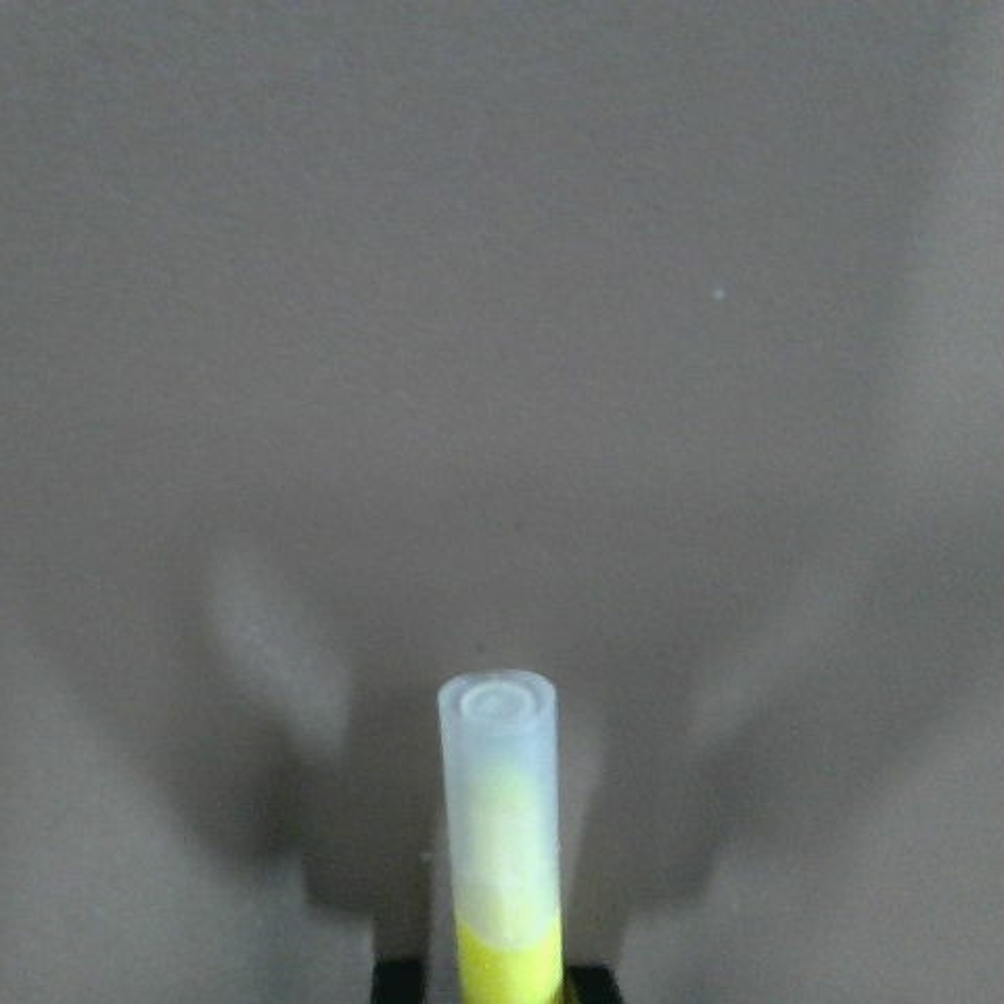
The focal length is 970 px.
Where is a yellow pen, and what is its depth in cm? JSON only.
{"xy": [496, 716], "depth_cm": 13.0}
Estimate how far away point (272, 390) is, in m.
0.12
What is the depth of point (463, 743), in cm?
13.1
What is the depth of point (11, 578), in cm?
13.1
